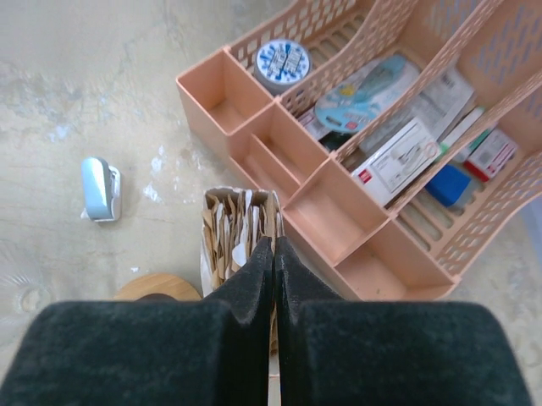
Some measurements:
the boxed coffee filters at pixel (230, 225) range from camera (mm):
247
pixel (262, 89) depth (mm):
335
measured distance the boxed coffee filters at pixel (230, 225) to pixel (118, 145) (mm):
233
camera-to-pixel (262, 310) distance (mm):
75
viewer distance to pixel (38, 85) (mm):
409
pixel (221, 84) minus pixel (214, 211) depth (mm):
141
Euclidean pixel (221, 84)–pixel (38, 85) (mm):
232
